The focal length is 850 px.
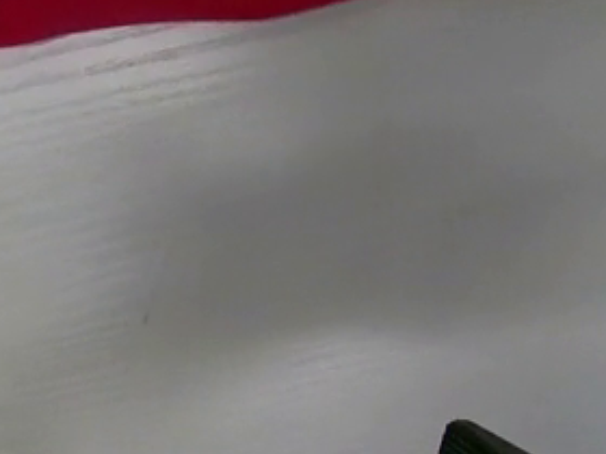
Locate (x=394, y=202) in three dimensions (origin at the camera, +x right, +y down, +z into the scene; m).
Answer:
(0.023, -0.006, 0.220)

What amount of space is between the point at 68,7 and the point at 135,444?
11.8 centimetres

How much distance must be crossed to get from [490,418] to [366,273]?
53 mm

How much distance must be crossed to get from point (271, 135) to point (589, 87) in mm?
76

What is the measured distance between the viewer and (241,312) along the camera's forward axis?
226 mm

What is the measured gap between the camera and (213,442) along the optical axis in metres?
0.234

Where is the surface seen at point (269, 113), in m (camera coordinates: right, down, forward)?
(-0.009, -0.028, 0.215)

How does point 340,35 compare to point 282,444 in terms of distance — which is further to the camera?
point 282,444

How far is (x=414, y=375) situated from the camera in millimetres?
230

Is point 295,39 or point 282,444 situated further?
point 282,444

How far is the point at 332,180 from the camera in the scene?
8.61 inches

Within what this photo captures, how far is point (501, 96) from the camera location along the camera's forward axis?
21.5 cm

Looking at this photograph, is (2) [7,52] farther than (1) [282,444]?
No

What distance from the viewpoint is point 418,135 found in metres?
0.217

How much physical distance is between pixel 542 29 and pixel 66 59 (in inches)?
4.49

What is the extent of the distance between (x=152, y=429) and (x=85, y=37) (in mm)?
106

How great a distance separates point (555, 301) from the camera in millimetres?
226

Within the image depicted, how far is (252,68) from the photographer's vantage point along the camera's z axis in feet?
0.699

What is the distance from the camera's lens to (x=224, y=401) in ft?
0.758

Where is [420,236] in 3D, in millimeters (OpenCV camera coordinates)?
(29, 3, 222)
